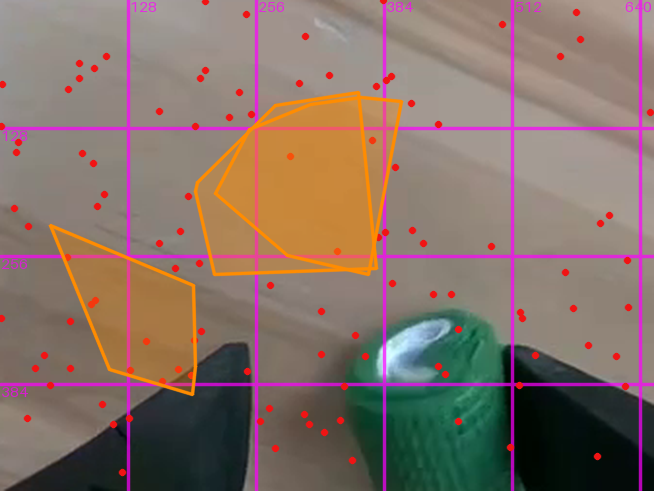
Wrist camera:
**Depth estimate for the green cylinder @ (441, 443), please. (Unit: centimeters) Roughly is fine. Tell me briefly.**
It's about 9 cm away.

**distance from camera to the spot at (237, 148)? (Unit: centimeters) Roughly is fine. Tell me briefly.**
It's about 11 cm away.

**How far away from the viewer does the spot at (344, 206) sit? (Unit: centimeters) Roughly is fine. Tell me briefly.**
It's 11 cm away.

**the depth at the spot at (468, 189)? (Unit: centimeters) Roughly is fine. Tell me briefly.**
Looks like 11 cm.

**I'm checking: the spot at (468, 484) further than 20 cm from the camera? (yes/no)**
No.

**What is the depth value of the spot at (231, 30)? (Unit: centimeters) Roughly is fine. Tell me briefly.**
Close to 10 cm.

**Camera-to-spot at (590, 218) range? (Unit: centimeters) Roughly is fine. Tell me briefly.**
Around 11 cm.

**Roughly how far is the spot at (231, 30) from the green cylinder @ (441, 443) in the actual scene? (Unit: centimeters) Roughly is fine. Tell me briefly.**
approx 7 cm

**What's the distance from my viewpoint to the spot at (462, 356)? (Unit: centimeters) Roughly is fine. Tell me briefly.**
Roughly 10 cm from the viewpoint.

